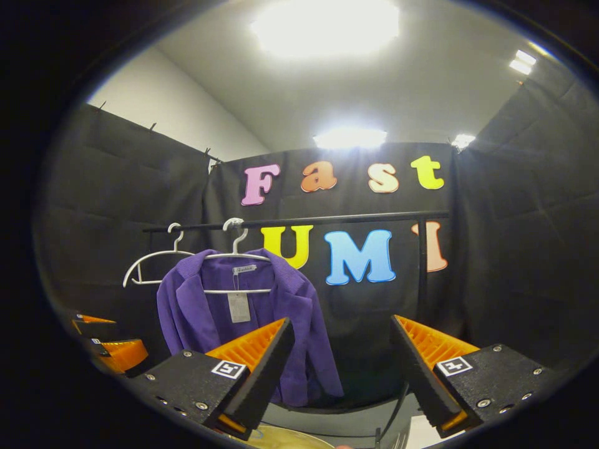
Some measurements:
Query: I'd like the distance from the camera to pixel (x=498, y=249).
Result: 19.7 inches
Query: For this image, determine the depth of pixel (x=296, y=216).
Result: 44.3 inches
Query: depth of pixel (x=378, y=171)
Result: 42.2 inches
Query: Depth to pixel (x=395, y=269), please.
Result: 33.8 inches
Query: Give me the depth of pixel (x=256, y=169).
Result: 53.5 inches
